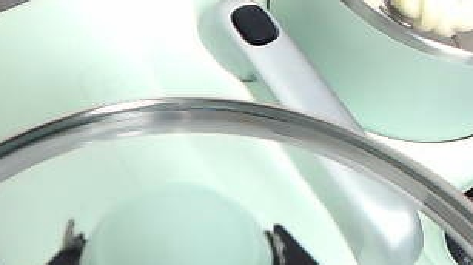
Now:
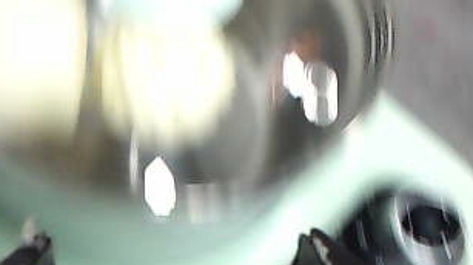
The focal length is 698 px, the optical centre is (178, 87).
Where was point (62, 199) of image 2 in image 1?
[392, 28]
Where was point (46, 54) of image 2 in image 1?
out of view
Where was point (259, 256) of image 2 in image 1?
out of view
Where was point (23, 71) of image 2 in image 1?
out of view
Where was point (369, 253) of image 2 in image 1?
out of view
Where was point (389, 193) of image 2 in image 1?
out of view
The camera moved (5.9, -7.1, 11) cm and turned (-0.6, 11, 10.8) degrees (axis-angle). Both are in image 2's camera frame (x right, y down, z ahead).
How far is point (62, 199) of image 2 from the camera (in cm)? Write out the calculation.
In image 1: (392, 28)
Lens distortion: small
Without the rotation = (392, 28) rotated by (0.6, -11, -10.8) degrees = (238, -2)
Shift in y = -2 - 199 = -201 px
Pixels from centre = -2 - 87 = -89 px
Depth = (focal length · move down - pixels from centre · move ahead) / shift = (698 · (-7.1) - (-89) · 11) / (-201) = (-4955.8 - (-979)) / (-201) = -3976.8 / (-201) = 19.8 cm
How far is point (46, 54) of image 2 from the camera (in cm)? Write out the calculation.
In image 1: out of view, so can't triangulate
Depth by eye ≈ 24.5 cm
